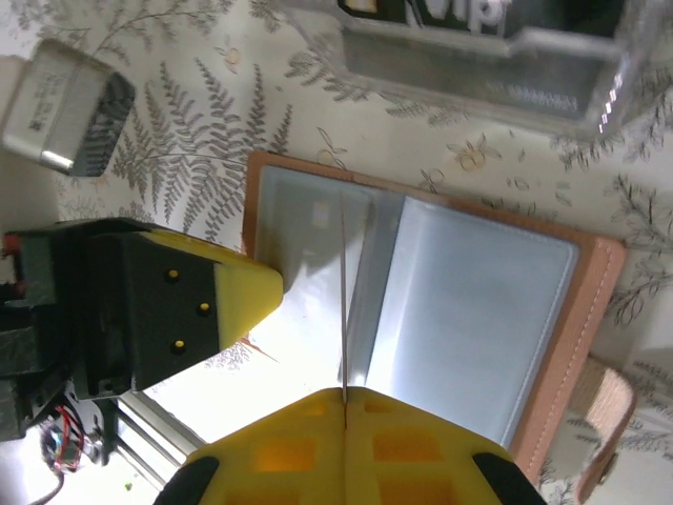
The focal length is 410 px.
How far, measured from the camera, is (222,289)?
0.16 metres

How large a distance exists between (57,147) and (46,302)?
0.05 m

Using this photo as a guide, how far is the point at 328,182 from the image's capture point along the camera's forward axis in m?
0.18

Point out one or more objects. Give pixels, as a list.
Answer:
- clear plastic box (473, 53)
- thin stiff sheet (343, 295)

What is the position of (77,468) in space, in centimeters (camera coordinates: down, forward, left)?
(21.5, 40.3, 26.0)

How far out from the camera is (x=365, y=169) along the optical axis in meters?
0.17

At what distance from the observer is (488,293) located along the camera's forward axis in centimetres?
14.5

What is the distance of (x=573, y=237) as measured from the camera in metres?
0.13

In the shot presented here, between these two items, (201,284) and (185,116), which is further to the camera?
(185,116)

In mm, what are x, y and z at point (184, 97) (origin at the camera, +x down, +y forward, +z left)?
(-86, 226, 86)

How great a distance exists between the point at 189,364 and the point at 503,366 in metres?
0.12

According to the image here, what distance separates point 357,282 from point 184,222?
12.7 cm

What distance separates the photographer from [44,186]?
0.546ft

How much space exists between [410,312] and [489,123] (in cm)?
7.6

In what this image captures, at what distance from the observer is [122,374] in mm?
158

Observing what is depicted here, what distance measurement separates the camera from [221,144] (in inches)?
8.53

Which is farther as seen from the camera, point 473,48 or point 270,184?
point 270,184
